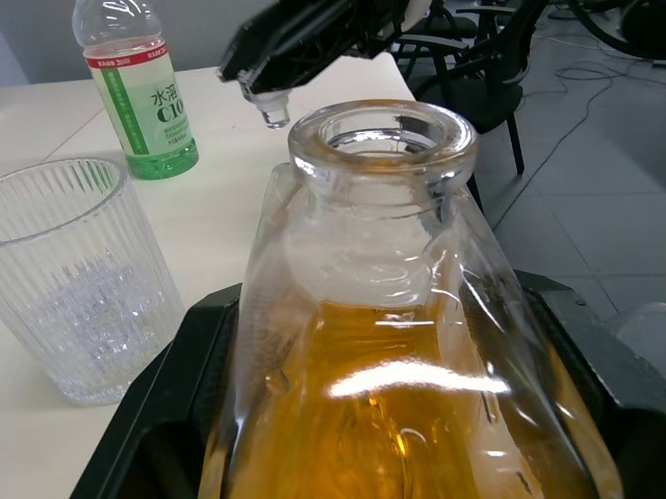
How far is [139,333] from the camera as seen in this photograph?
0.178 meters

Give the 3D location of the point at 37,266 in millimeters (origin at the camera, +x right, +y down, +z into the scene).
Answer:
(-101, 6, 139)

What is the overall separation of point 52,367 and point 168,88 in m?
0.245

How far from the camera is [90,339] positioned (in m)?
0.164

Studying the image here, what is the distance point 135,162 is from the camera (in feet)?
1.151

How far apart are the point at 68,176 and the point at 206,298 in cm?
14.6

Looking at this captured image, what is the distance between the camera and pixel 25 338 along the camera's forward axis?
0.159 m

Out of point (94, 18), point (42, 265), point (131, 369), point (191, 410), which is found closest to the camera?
point (191, 410)

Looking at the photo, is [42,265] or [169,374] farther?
[42,265]

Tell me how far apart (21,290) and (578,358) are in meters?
0.168

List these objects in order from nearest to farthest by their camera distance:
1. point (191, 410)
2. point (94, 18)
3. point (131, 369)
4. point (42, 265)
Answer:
point (191, 410)
point (42, 265)
point (131, 369)
point (94, 18)

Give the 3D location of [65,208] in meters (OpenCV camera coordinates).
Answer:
(-0.121, -0.018, 0.185)

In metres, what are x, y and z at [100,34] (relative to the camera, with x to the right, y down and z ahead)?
(-0.170, -0.157, 0.299)

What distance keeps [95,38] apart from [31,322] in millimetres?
243

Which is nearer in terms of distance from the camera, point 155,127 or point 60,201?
point 60,201

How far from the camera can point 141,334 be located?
0.179 metres

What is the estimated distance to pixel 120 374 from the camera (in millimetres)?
179

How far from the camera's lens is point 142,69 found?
0.314 metres

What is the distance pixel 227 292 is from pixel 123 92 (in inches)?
12.06

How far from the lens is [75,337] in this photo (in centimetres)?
16.0

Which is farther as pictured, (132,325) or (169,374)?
(132,325)

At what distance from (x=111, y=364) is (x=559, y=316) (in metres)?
0.174

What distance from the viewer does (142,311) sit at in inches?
6.92
